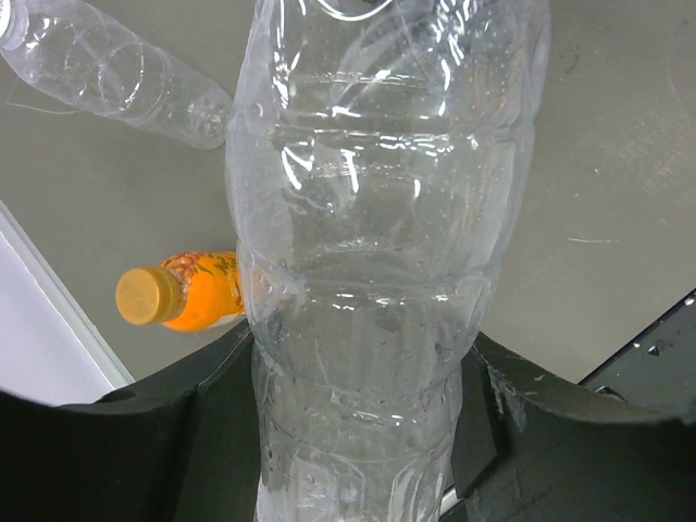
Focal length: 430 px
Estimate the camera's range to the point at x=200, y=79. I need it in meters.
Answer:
0.360 m
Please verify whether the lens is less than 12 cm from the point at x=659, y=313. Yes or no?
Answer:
no
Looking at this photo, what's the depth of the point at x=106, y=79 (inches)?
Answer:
10.5 in
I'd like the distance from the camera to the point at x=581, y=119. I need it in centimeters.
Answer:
30.6 cm
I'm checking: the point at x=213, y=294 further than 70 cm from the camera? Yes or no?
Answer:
no
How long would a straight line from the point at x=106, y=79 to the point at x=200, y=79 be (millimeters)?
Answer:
105 mm
